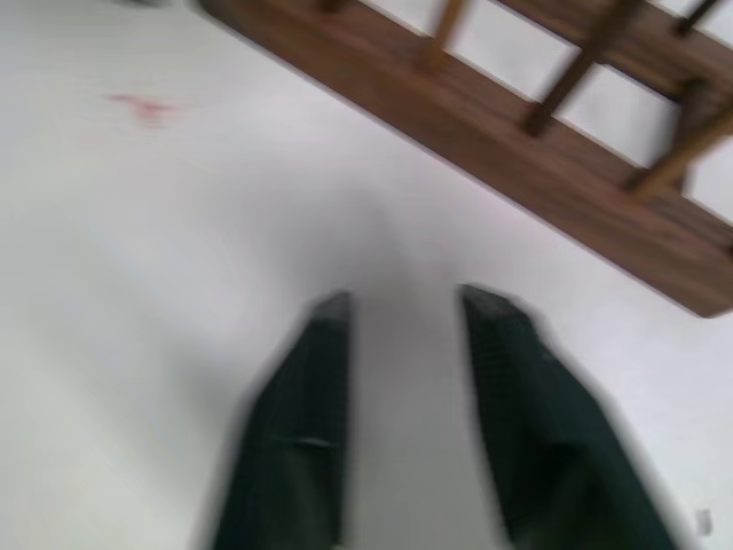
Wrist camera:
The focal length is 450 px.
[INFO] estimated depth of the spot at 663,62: 19.4 cm
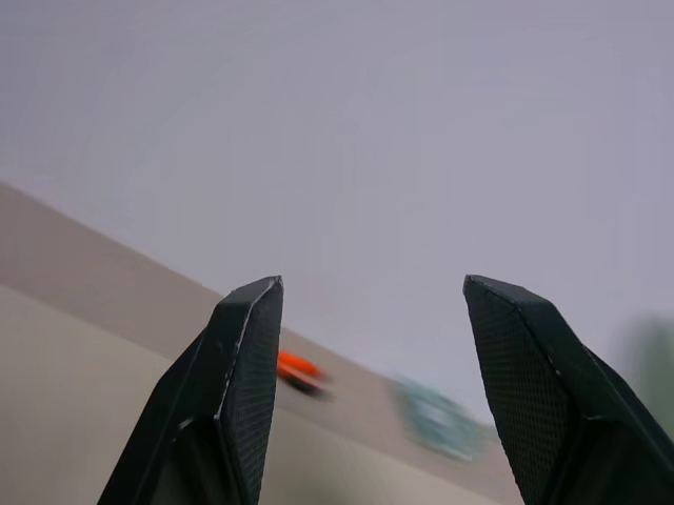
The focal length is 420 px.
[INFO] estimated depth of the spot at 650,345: 88.6 cm
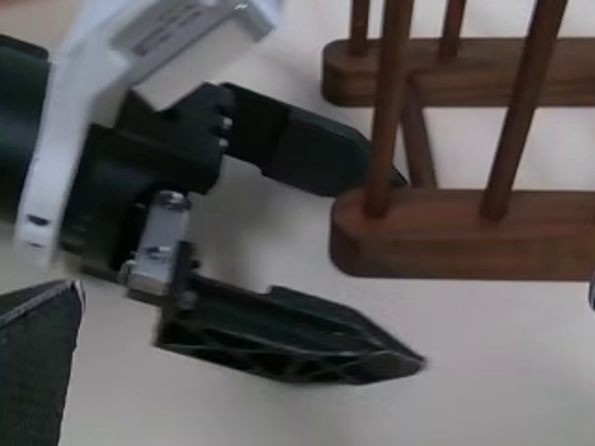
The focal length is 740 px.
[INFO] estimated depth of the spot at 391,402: 20.4 cm
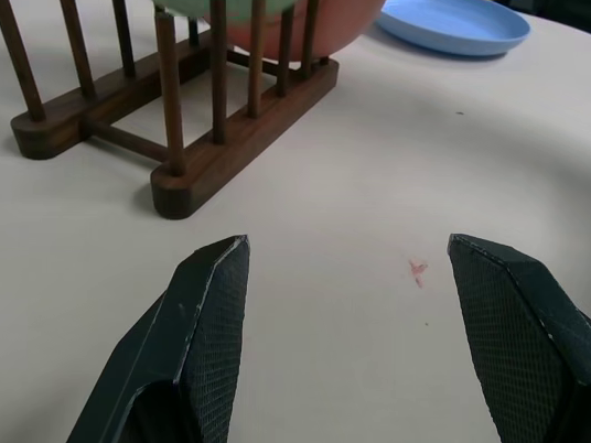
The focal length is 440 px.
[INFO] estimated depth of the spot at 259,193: 25.2 cm
